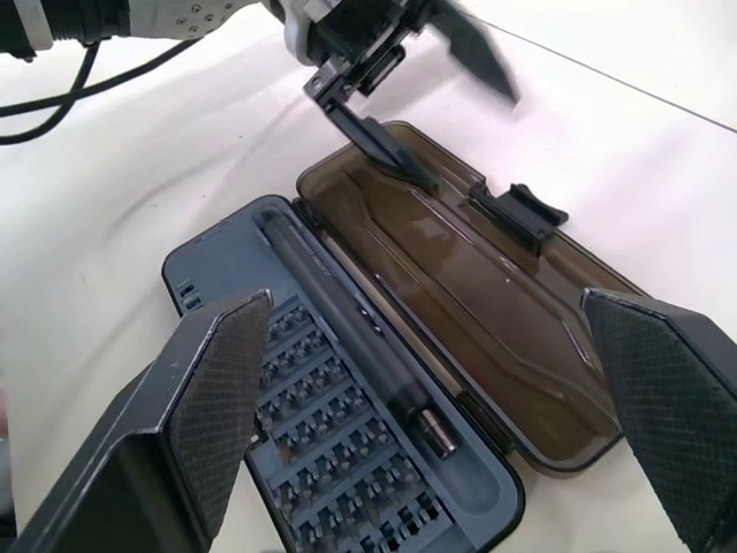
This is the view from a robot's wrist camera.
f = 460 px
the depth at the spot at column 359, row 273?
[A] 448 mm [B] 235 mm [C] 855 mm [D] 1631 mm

[B]

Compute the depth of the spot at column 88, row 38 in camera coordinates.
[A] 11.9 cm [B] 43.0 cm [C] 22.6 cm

[C]

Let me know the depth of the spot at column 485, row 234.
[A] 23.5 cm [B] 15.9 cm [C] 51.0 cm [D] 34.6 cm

[A]

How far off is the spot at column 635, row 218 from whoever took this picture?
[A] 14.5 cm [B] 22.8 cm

[B]

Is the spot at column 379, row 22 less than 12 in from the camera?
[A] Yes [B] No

[A]

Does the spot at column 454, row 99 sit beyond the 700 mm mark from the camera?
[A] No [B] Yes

[A]

